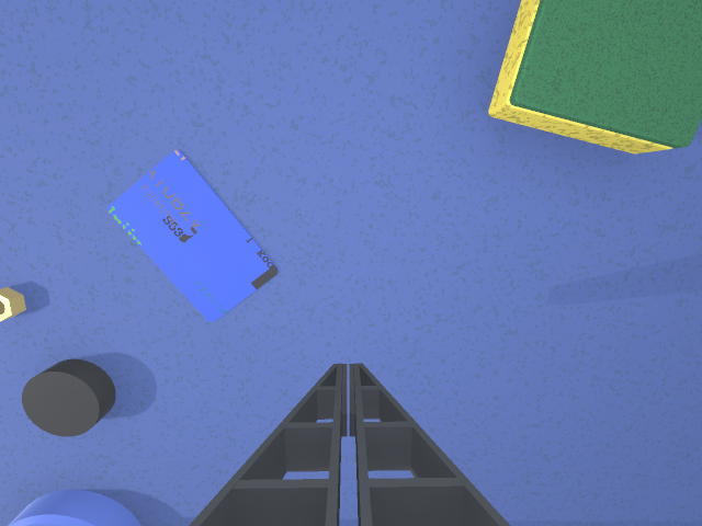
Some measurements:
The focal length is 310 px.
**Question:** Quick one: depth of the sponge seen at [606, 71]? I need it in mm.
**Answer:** 137 mm

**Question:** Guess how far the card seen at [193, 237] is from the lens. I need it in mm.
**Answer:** 176 mm

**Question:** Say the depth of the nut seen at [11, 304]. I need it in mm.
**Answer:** 175 mm

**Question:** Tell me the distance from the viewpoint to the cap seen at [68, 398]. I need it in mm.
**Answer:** 182 mm

